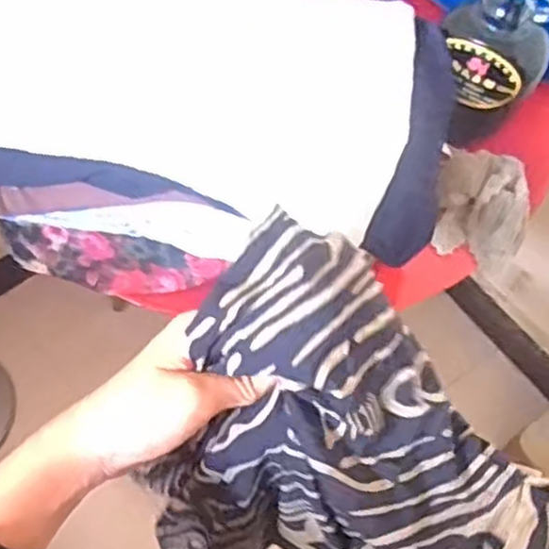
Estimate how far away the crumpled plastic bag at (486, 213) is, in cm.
86.5
